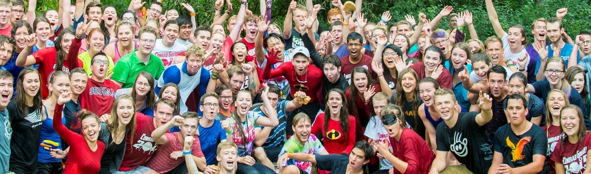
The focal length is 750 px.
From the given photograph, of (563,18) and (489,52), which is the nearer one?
(489,52)

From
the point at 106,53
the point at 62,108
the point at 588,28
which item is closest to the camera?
the point at 62,108

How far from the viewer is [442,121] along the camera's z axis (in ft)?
23.5

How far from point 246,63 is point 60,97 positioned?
270 centimetres

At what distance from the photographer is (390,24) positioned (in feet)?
45.4

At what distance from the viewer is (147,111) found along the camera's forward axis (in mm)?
7504

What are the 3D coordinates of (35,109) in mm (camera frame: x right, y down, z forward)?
(-2283, 193, 6375)

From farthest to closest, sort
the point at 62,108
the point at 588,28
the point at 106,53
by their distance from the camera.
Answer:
the point at 588,28 → the point at 106,53 → the point at 62,108

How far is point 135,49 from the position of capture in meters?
8.61

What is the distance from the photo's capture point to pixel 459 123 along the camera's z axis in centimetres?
690

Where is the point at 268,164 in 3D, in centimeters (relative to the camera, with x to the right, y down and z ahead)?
(-29, 81, 781)

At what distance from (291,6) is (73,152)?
4030 mm

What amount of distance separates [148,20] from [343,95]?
126 inches

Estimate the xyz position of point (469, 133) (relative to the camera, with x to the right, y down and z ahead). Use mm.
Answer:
(1539, 413, 6850)

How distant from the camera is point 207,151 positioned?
294 inches

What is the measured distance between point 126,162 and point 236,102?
1301mm

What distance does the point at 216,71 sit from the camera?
7.89 metres

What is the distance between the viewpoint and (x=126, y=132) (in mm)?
6797

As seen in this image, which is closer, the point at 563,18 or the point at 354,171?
the point at 354,171

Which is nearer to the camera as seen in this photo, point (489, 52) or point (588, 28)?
point (489, 52)

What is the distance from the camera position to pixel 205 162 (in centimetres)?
721

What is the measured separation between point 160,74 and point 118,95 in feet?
2.56

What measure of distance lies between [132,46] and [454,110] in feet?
11.3
